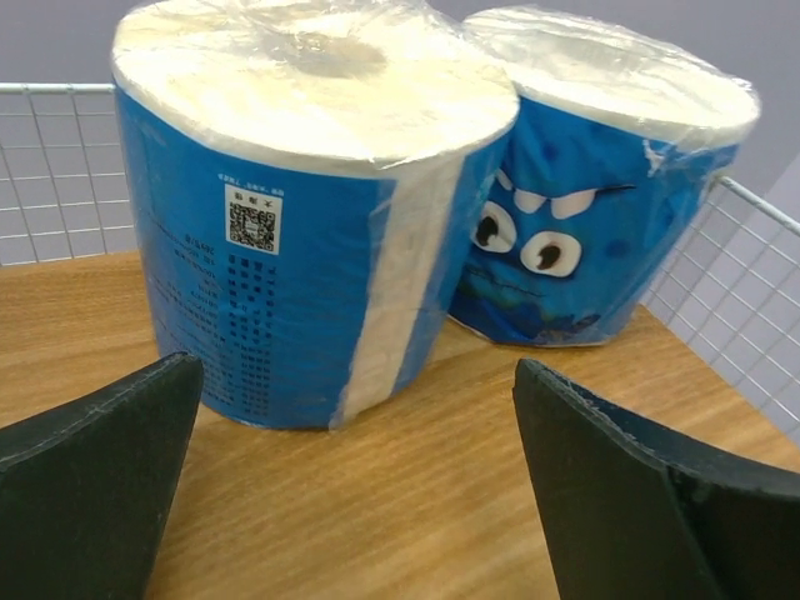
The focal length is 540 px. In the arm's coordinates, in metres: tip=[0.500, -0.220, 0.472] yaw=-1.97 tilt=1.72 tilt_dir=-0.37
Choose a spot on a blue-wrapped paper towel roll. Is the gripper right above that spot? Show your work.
Blue-wrapped paper towel roll: pixel (319, 113)
Spot straight below the gripper: (354, 368)
Offset right in the picture: about -0.019 m
Offset up in the picture: about 0.017 m
Picture right, in the arm's axes = (cos(yaw), sin(yaw)) = (cos(-1.97), sin(-1.97)) = (-0.389, -0.921)
Picture up, in the arm's axes = (-sin(yaw), cos(yaw)) = (0.921, -0.389)
Move = offset right * picture right + offset up * picture up = -0.019 * (-0.389, -0.921) + 0.017 * (0.921, -0.389) = (0.023, 0.011) m
New position = tip + move = (0.500, -0.220) + (0.023, 0.011) = (0.523, -0.209) m
Distance to move = sqrt(0.023^2 + 0.011^2) = 0.025 m
Lined up (within 0.02 m)? 0.025 >= 0.02, so no
